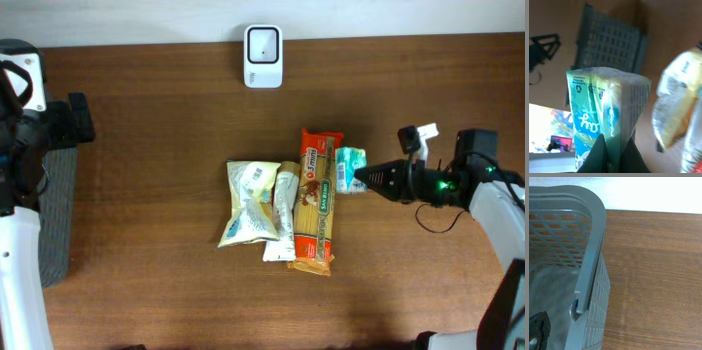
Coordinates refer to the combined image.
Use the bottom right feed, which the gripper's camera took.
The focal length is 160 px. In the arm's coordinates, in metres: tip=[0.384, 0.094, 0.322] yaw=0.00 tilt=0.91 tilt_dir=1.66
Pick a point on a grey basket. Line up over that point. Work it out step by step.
Grey basket: pixel (591, 249)
Where the gripper would land: (641, 334)
Error right in the image ≈ -0.052 m
Error up in the image ≈ 0.092 m
Image right, in the arm's axes = (cos(yaw), sin(yaw)) = (cos(0.00), sin(0.00)) = (1.000, 0.000)
Image up, in the arm's axes = (-sin(yaw), cos(yaw)) = (0.000, 1.000)
Move = error right × image right + error up × image up = -0.052 × (1.000, 0.000) + 0.092 × (0.000, 1.000) = (-0.052, 0.092) m
Goal = tip + move = (0.384, 0.094) + (-0.052, 0.092) = (0.332, 0.186) m
Length of the move = √((-0.052)² + 0.092²) = 0.106 m
Lined up to begin with (within 0.02 m)? 0.106 ≥ 0.02, so no
